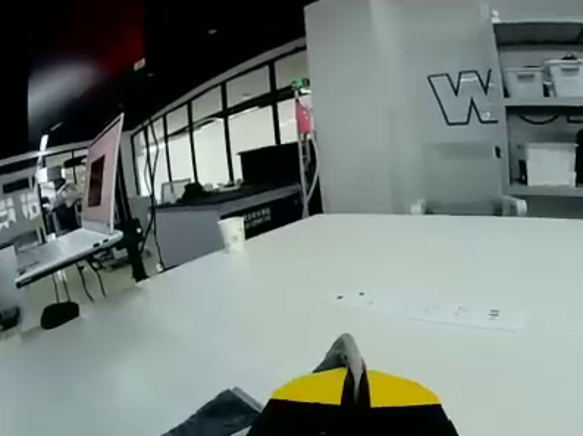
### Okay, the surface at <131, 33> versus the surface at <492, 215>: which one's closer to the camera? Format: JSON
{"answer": "surface at <131, 33>"}

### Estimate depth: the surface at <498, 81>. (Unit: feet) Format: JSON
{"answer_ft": 4.7}

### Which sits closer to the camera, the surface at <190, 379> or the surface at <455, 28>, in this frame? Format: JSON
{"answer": "surface at <190, 379>"}

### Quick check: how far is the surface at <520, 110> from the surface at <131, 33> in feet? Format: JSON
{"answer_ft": 8.2}

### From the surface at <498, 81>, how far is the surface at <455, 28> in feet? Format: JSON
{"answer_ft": 3.2}

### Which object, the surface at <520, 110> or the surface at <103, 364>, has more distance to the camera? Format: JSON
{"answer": "surface at <520, 110>"}

